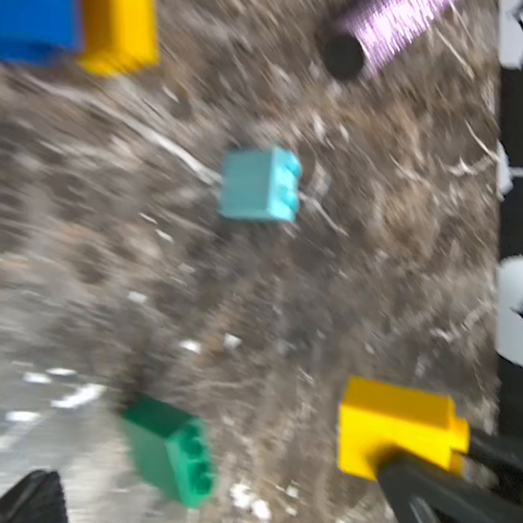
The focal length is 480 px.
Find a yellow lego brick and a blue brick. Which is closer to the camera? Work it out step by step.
Yellow lego brick: at (393, 420), depth: about 17.0 cm
Blue brick: at (260, 173), depth: about 24.1 cm
Compare the depths: 17.0 < 24.1
Closer to the camera: yellow lego brick
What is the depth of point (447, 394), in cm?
49.5
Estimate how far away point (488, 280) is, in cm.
59.4
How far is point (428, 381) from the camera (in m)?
0.461
